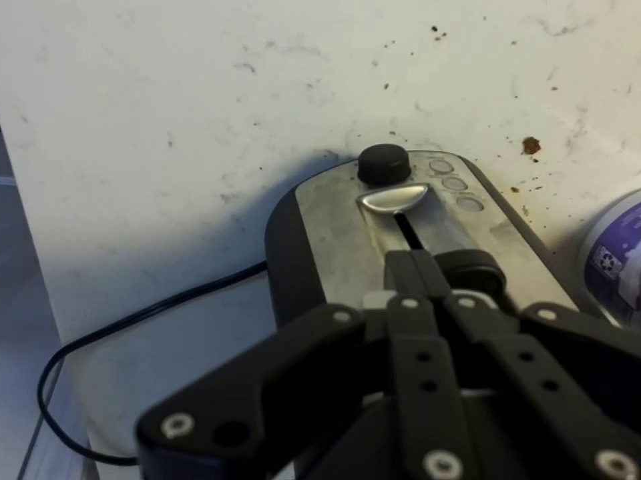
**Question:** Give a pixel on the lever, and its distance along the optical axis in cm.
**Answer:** (473, 268), 20 centimeters

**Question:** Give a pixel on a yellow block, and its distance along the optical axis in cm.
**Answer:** not in this picture

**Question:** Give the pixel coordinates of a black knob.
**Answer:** (384, 165)

